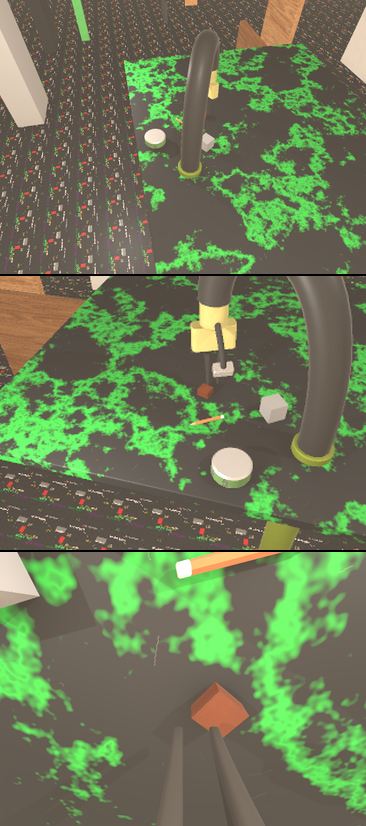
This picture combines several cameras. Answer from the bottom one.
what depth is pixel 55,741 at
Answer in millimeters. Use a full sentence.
From the viewpoint of this photo, pixel 55,741 is 159 millimeters away.

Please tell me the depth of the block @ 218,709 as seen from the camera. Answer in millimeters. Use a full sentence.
The block @ 218,709 is at a depth of 116 millimeters.

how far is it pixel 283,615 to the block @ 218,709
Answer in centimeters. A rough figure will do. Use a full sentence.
The real-world distance between pixel 283,615 and the block @ 218,709 is approximately 8 centimeters.

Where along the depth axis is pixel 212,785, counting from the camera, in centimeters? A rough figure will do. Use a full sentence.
The z-distance from the camera to pixel 212,785 is 18 centimeters.

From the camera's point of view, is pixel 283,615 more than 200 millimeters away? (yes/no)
no

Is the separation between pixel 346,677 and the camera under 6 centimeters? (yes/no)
no

